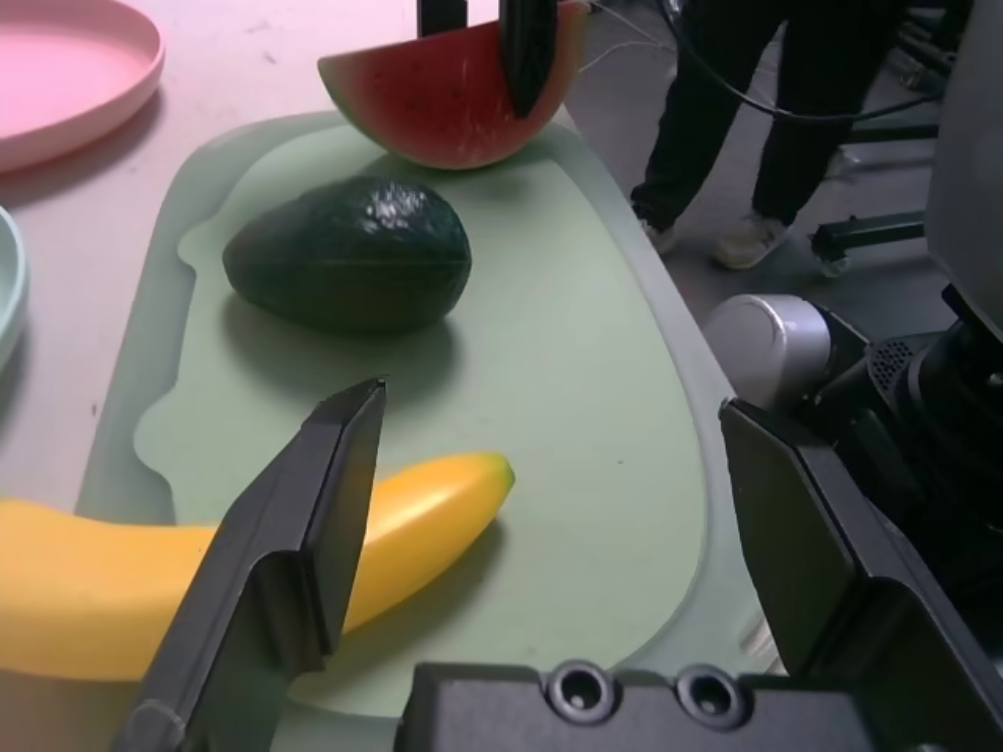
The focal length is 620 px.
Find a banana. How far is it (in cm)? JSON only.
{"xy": [91, 588], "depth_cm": 13.3}
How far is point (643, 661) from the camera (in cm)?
16.0
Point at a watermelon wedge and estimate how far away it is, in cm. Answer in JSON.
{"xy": [430, 97], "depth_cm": 28.0}
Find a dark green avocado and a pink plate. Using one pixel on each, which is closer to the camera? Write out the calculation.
Dark green avocado: at (367, 254), depth: about 19.3 cm
Pink plate: at (82, 61), depth: about 35.8 cm
Depths: 19.3 < 35.8
Closer: dark green avocado
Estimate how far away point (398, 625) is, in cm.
16.3
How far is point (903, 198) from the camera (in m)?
1.78
